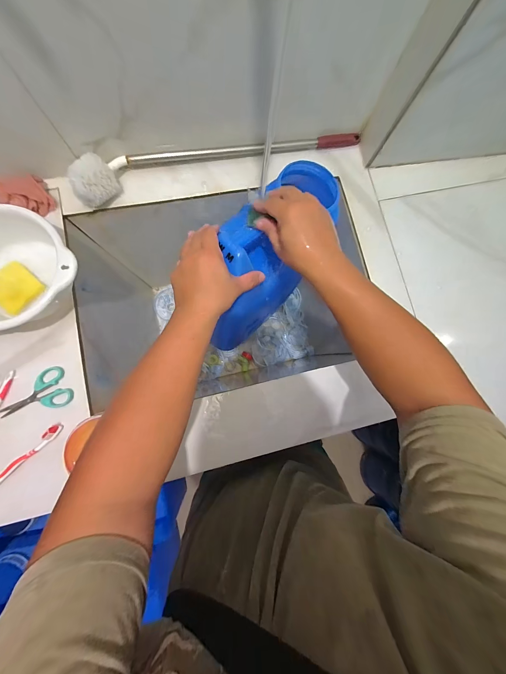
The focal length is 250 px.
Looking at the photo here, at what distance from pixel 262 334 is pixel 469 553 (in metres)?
0.745

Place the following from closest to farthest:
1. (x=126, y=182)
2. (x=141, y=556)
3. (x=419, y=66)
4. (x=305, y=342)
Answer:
(x=141, y=556)
(x=419, y=66)
(x=126, y=182)
(x=305, y=342)

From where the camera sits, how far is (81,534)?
0.201 m

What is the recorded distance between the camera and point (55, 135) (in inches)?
16.61

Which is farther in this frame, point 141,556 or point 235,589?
point 235,589

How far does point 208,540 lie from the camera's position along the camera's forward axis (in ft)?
1.083

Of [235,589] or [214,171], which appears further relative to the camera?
[214,171]

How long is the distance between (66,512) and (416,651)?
0.272 meters

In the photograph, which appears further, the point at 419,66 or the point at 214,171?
the point at 214,171

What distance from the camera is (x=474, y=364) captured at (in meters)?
0.677

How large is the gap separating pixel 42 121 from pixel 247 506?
0.687 m

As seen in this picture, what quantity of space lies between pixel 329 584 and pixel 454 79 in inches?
28.57

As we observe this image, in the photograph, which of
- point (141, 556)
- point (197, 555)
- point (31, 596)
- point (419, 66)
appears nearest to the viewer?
point (31, 596)

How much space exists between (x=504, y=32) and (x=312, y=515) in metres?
0.726

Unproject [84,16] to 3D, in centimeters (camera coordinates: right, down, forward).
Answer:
(-20.8, -39.6, 30.3)

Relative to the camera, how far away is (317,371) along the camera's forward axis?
475mm

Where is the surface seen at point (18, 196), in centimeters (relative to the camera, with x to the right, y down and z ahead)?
(-43.7, -26.2, 45.9)

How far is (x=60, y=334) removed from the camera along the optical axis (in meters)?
0.455

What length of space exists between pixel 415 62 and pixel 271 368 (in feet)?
2.462

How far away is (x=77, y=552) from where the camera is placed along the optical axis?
19.0 cm

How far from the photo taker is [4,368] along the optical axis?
0.440 m

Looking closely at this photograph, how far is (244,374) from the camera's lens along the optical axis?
0.855 metres

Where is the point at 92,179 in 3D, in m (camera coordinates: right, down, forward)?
(-0.287, -0.280, 0.438)
